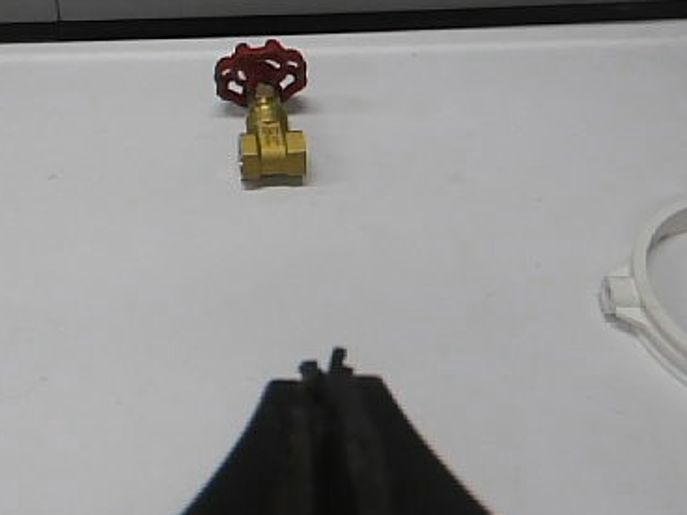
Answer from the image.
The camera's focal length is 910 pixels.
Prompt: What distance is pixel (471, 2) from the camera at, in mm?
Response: 586 mm

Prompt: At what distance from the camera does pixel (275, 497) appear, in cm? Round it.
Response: 9 cm

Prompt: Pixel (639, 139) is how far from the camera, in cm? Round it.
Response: 53 cm

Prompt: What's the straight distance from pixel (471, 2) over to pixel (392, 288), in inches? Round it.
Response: 9 in

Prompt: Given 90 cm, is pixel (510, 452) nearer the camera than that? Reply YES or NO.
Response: YES

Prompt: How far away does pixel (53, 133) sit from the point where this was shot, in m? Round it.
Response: 0.49 m

